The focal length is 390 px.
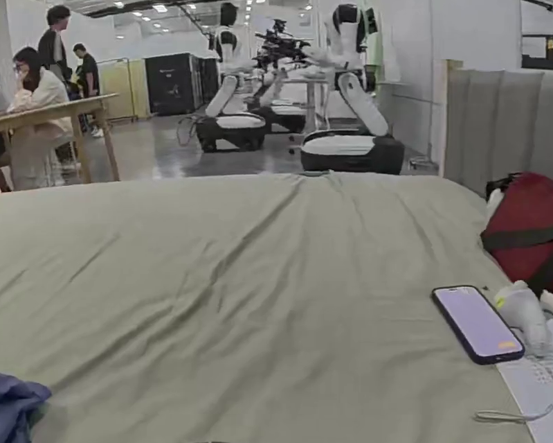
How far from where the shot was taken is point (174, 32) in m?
7.387

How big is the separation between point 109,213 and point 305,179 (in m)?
0.576

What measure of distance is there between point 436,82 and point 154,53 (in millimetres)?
5989

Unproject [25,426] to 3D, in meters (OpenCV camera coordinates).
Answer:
(-0.246, 0.199, 0.296)

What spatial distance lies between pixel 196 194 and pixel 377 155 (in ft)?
5.987

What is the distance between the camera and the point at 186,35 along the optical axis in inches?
289.56

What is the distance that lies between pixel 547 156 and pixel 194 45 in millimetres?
7789

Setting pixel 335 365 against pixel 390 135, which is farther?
pixel 390 135

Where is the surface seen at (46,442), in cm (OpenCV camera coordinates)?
(-21.6, 20.8, 28.7)

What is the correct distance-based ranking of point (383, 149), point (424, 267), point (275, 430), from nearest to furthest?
point (275, 430) < point (424, 267) < point (383, 149)

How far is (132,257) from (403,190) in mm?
740

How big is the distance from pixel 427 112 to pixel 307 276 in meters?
3.211

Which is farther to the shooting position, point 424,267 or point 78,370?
point 424,267

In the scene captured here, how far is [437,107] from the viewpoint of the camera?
124.71 inches

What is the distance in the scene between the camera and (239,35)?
3.852m

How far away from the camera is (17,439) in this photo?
0.913 ft

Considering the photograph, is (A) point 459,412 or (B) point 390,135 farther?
(B) point 390,135

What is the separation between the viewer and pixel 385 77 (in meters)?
3.531

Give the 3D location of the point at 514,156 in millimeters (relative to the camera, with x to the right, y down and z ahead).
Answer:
(543, -162, 798)

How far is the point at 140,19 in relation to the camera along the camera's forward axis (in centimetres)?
716.7

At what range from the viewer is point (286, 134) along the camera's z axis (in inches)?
195.43

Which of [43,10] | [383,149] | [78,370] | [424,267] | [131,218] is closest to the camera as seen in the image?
[78,370]

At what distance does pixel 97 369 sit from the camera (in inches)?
15.52
